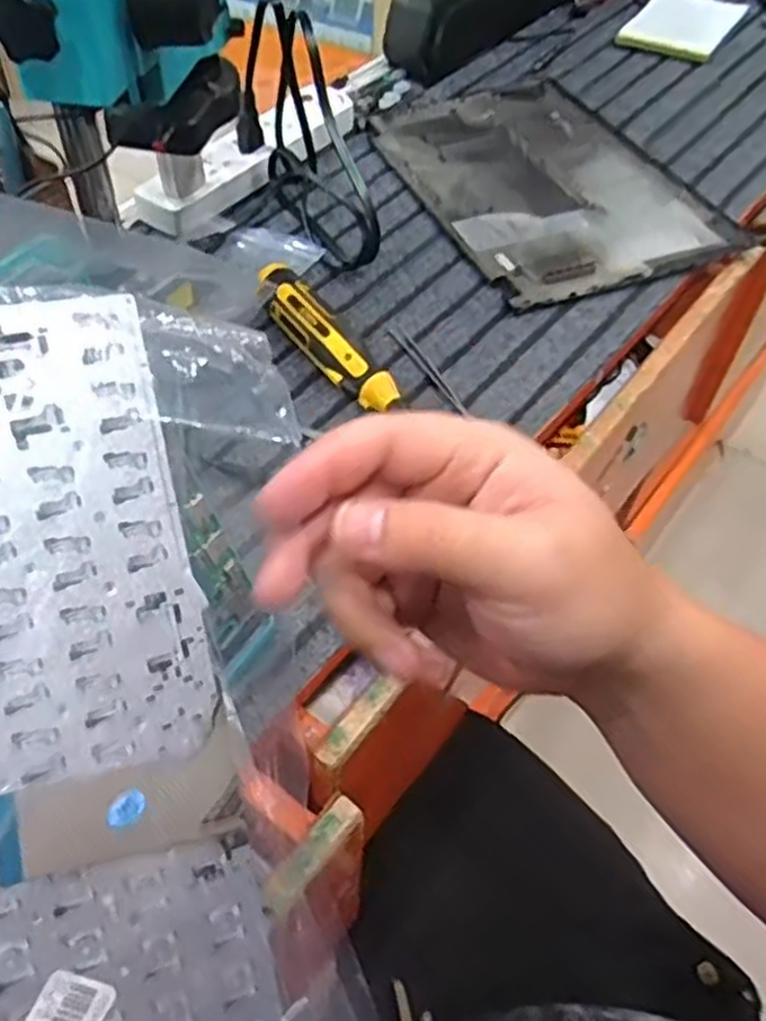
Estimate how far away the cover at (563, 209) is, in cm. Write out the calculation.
Endpoints: (378, 125), (751, 241)
Real size ~ 36.5 cm
Apparent size = sqrt((751 - 378)**2 + (241 - 125)**2) = 391 px
Focal length ~ 810 px
Distance = focal length * real size / apparent size = 810 * 36.5 / 391 = 75.6 cm
